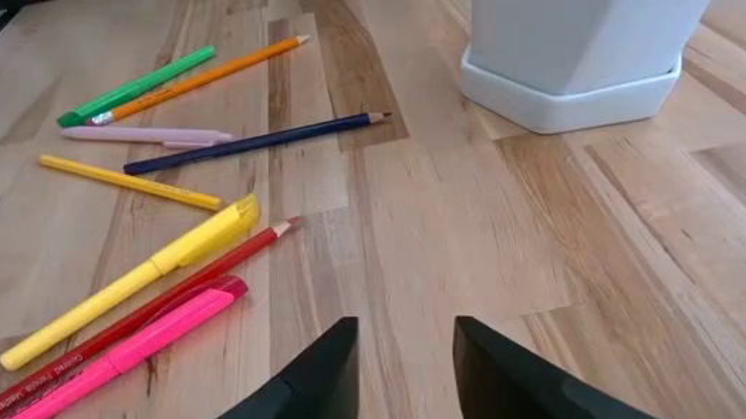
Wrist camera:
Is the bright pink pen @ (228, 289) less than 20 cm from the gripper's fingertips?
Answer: Yep.
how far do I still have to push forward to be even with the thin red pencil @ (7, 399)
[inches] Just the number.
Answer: 2.4
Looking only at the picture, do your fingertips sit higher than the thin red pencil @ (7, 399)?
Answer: Yep.
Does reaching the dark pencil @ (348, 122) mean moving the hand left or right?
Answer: left
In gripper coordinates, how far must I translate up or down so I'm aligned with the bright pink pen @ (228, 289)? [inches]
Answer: down: 1.2
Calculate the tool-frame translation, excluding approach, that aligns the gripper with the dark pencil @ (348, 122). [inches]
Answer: left: 0.9, up: 1.3
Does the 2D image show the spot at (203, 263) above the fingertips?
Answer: Yep.
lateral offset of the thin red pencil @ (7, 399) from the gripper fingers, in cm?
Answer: left: 16.0
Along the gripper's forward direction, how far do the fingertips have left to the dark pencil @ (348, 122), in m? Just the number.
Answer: 0.206
